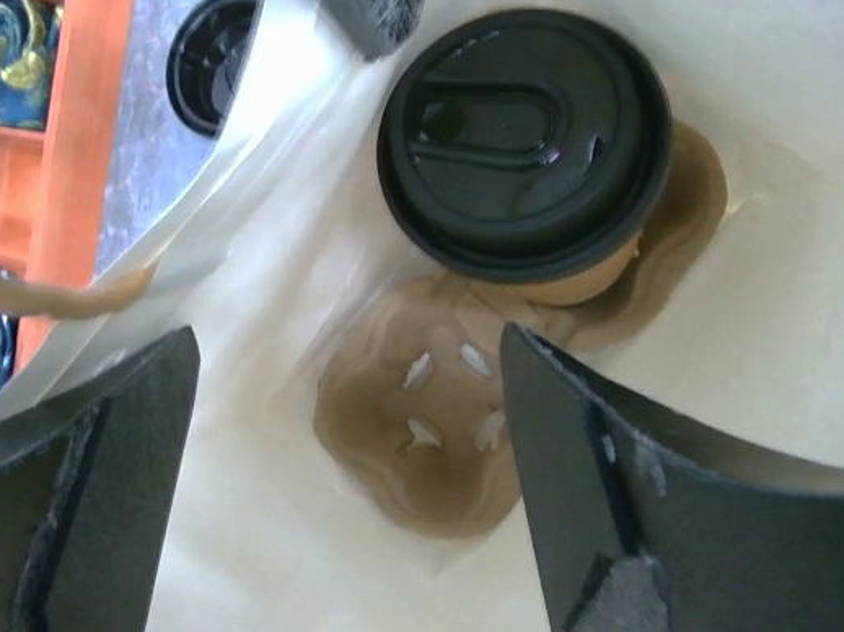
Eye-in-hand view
The black lid at pixel [525, 136] lies at a distance from the paper bag at pixel [760, 367] of about 18.0 cm.
From the lens, the paper bag is about 28.6 cm away.
The true width of the black lid at pixel [525, 136] is 9.0 cm.
